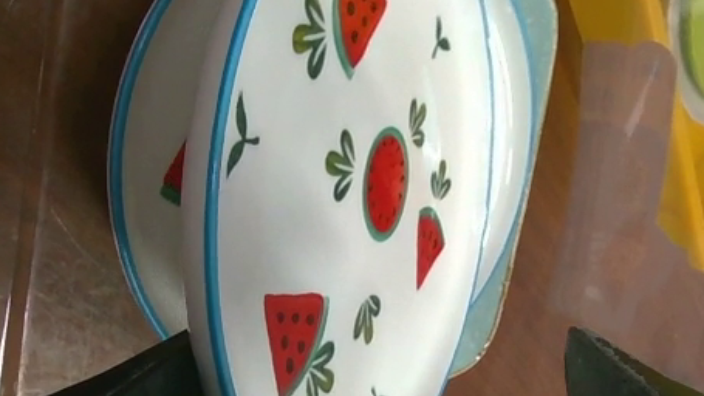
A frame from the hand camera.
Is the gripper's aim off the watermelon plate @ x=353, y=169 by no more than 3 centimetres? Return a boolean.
True
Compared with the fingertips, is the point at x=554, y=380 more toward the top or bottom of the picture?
Bottom
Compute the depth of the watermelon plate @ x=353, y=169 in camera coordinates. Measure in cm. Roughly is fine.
18 centimetres
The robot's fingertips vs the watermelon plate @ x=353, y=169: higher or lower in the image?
Lower
